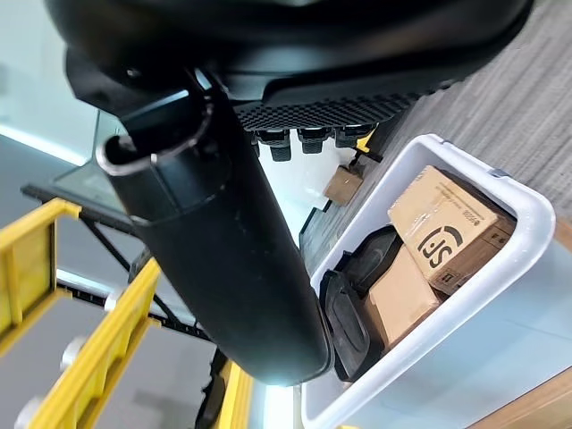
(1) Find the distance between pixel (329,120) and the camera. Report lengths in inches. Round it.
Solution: 3 inches
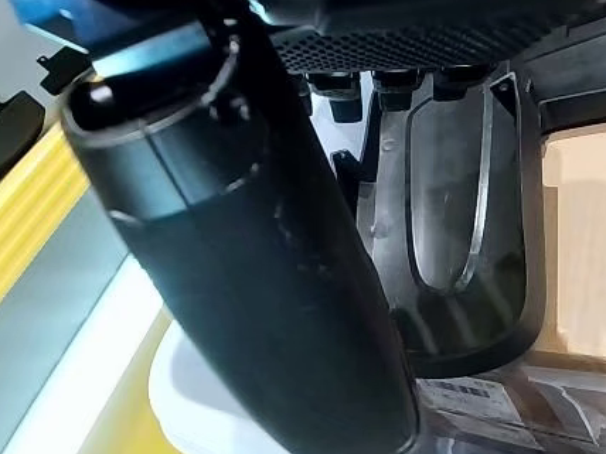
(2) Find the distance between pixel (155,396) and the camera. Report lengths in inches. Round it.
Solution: 10 inches
